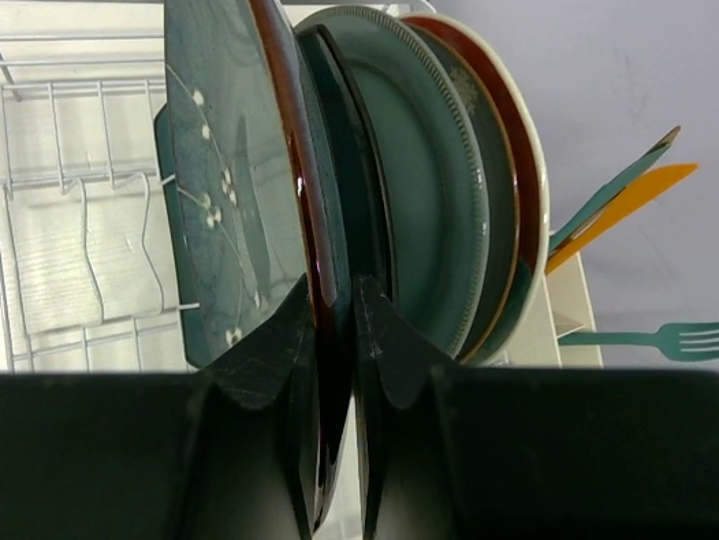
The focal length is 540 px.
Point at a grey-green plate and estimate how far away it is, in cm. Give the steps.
Pixel: (428, 146)
Edge pixels: (360, 7), (471, 321)
Apparent size = √((471 - 360)² + (321 - 7)²) = 333 px
Physical size ≈ 16.0 cm
Distance from the camera = focal length × physical size / apparent size = 540 × 16.0 / 333 = 25.9 cm
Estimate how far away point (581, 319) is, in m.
0.343
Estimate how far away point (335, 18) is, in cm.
28.0
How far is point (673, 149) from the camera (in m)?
0.345
